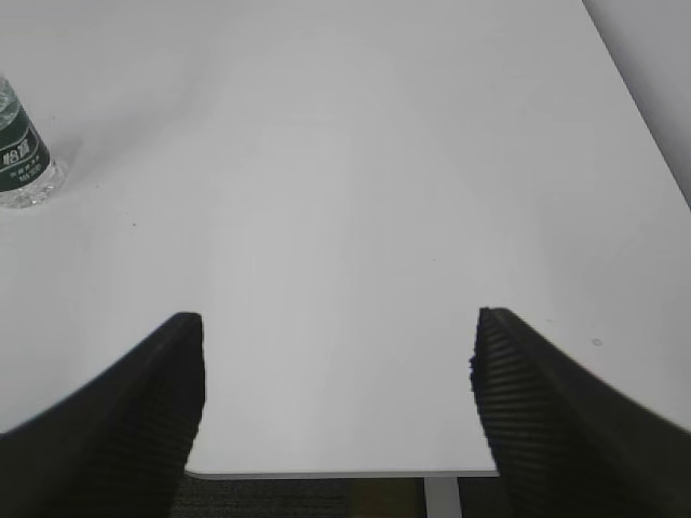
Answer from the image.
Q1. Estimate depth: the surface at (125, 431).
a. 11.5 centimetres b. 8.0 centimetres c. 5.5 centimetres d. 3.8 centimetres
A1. b. 8.0 centimetres

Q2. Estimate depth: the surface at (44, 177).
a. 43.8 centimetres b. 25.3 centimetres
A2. a. 43.8 centimetres

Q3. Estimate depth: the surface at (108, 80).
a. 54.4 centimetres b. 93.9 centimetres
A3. a. 54.4 centimetres

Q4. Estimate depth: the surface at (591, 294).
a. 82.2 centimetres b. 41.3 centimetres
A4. b. 41.3 centimetres

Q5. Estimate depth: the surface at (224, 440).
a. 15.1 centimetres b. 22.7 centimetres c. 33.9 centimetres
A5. c. 33.9 centimetres

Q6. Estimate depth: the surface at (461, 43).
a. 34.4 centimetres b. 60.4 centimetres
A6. b. 60.4 centimetres

